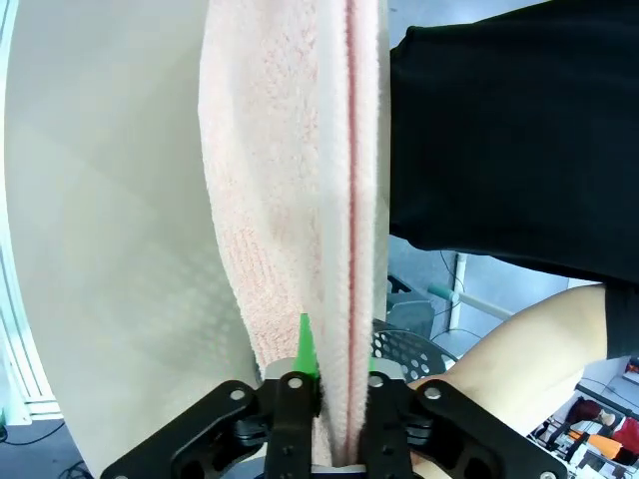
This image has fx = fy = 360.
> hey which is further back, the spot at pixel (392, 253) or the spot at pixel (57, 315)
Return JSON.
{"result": "spot at pixel (392, 253)"}
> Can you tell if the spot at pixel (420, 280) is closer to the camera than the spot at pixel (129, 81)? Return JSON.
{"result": false}
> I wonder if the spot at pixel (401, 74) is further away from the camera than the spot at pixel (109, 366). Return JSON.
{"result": true}
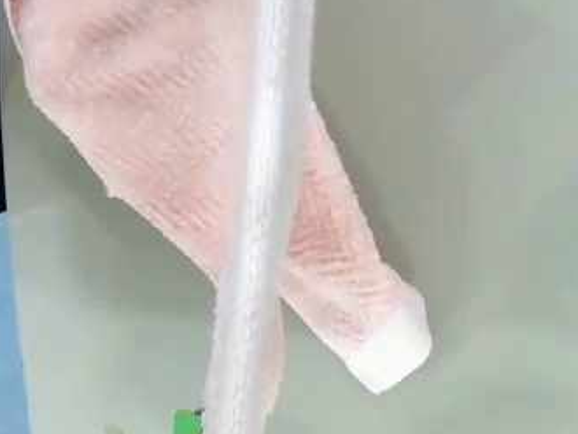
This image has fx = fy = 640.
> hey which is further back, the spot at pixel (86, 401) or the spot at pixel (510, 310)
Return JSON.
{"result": "spot at pixel (86, 401)"}
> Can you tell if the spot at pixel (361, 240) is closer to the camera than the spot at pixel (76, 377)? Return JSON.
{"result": true}
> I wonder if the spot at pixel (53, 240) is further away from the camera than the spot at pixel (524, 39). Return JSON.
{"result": true}
